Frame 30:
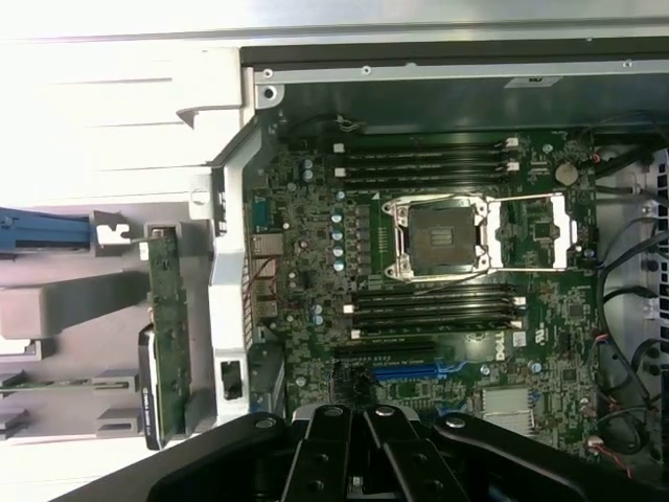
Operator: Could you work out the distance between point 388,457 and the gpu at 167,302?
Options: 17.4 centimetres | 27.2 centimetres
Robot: 27.2 centimetres
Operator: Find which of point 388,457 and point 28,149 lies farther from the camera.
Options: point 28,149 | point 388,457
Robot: point 28,149
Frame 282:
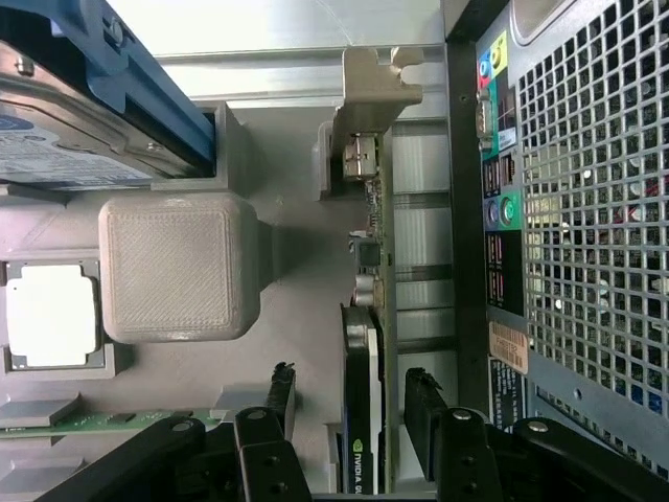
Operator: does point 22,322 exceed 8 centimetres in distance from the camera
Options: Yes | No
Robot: Yes
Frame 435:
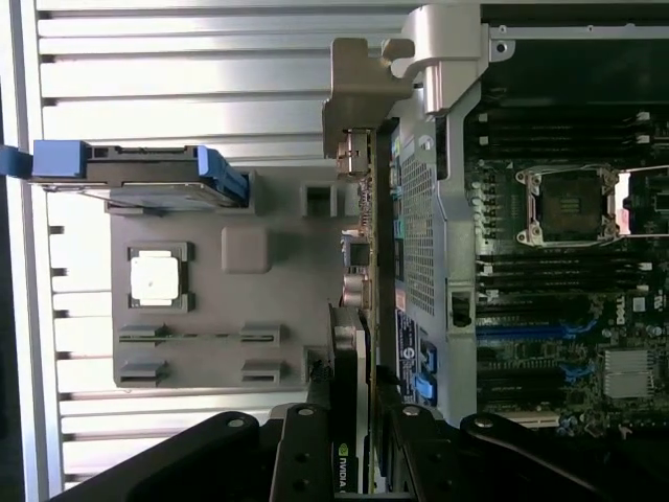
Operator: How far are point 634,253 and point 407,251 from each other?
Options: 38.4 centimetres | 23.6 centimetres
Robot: 23.6 centimetres
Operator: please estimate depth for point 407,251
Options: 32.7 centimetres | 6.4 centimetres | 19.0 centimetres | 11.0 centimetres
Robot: 32.7 centimetres
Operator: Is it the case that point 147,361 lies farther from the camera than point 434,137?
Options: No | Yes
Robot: Yes
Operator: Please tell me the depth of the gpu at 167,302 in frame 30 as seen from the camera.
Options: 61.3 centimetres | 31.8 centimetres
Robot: 31.8 centimetres
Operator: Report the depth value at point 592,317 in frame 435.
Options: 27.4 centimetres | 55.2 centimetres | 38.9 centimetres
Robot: 38.9 centimetres
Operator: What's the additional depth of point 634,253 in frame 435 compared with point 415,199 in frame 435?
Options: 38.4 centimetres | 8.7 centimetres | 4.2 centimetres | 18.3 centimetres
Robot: 8.7 centimetres
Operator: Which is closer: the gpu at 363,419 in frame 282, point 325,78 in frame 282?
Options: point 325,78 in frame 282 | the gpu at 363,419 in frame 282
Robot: the gpu at 363,419 in frame 282
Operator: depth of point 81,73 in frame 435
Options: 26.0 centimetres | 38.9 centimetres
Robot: 38.9 centimetres
